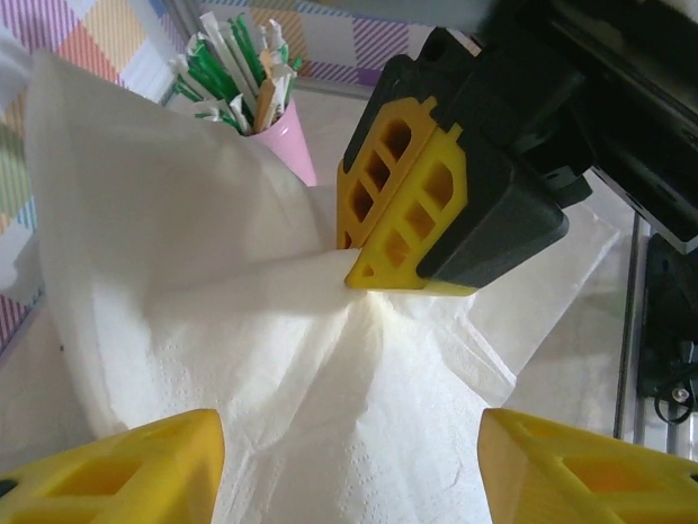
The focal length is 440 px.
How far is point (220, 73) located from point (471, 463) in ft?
1.566

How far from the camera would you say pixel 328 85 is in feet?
2.410

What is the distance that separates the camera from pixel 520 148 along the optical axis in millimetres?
96

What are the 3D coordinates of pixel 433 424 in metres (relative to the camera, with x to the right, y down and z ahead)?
(0.031, 0.059, 0.160)

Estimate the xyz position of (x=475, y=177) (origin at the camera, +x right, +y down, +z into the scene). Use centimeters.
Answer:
(2.9, -1.9, 10.1)

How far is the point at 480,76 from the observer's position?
98 millimetres

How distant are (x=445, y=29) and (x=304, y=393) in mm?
111

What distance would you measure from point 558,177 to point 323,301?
7.6cm

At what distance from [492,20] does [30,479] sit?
120 mm

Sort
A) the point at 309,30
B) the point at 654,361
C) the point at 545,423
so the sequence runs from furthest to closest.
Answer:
1. the point at 309,30
2. the point at 654,361
3. the point at 545,423

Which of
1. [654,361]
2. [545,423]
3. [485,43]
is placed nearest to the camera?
[545,423]

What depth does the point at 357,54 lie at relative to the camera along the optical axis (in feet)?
2.365

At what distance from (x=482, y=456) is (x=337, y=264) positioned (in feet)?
0.228

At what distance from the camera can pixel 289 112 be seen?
1.624ft

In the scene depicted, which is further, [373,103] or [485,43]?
[373,103]

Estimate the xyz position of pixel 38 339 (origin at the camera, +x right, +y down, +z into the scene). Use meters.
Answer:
(-0.404, 0.101, 0.566)

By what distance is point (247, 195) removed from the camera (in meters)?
0.151

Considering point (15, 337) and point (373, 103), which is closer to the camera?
point (373, 103)

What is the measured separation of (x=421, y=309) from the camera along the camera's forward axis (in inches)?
6.71

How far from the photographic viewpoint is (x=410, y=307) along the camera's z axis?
16.6cm

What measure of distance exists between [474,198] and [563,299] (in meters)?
0.119

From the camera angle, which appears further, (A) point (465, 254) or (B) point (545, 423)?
(A) point (465, 254)

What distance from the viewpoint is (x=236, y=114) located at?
443 mm
